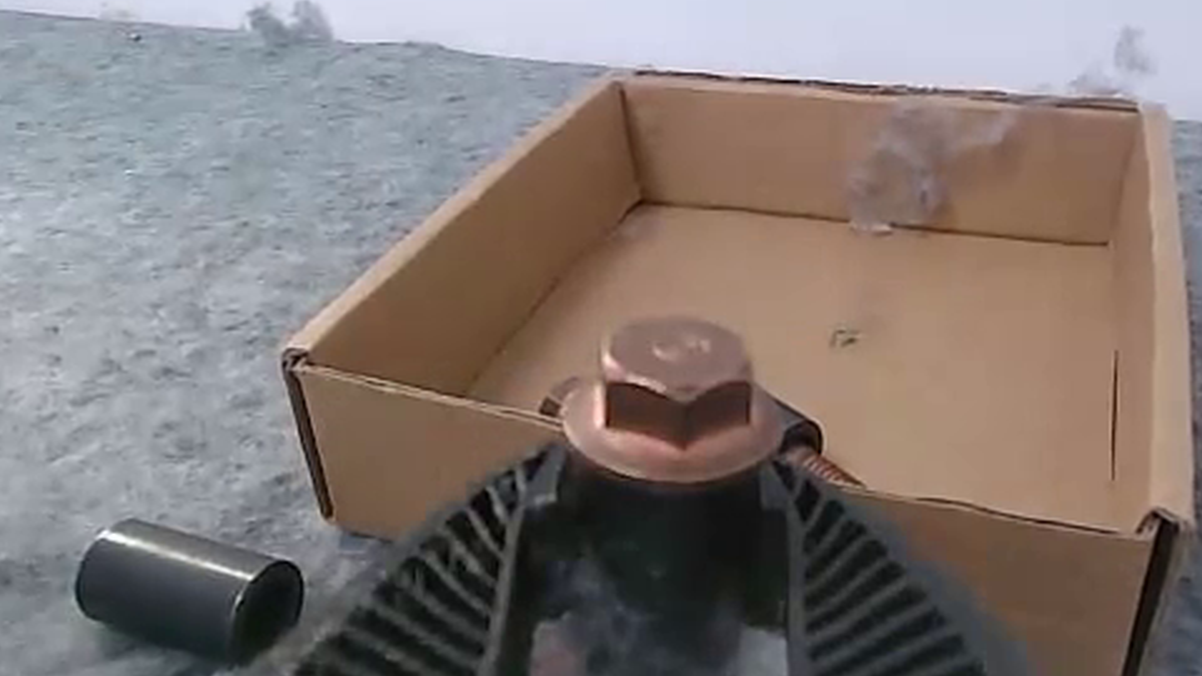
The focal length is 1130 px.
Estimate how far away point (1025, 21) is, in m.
0.40
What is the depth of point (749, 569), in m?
0.11
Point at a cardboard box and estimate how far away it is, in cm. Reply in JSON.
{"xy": [987, 359], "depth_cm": 26.2}
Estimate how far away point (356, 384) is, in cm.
20.1
